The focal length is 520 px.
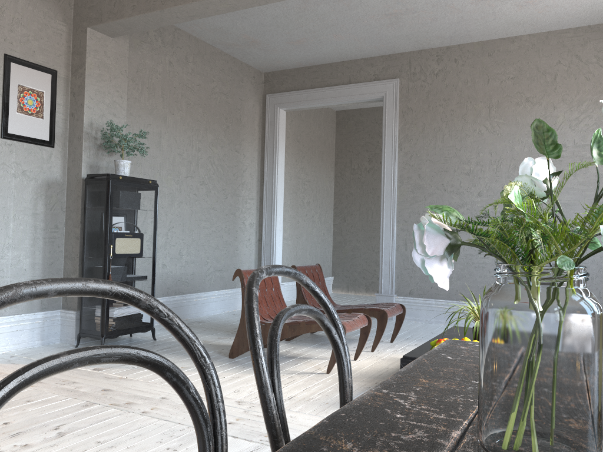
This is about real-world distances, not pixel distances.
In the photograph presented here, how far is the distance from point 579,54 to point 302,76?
3398 millimetres

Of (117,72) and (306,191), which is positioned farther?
(306,191)

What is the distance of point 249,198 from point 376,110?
3.23 m

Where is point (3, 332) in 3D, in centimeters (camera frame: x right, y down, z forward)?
(-254, 84, 413)

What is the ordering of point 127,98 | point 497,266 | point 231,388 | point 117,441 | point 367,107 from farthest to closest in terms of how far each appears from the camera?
point 367,107, point 127,98, point 231,388, point 117,441, point 497,266

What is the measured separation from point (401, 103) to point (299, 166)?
2.38 meters

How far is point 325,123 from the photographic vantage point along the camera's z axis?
29.9ft

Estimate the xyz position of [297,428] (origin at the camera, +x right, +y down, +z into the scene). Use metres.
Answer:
(-0.14, 1.03, 2.66)

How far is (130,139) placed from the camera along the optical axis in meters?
4.50

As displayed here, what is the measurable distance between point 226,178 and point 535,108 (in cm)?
376

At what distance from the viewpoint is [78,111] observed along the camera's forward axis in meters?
4.60

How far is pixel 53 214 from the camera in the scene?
4536 millimetres

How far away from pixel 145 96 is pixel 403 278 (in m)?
3.58

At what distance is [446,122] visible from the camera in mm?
6181

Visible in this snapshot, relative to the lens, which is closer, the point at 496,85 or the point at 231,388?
the point at 231,388

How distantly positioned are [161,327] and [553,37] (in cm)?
523

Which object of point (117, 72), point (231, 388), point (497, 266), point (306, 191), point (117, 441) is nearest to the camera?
point (497, 266)

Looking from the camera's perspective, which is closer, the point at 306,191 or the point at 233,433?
the point at 233,433

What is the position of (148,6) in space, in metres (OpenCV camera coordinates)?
(-1.44, -1.79, 4.26)

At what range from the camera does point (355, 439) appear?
2.09 ft

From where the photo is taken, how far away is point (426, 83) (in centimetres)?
630

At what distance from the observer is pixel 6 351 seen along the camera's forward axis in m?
4.15

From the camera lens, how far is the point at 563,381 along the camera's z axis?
540 mm
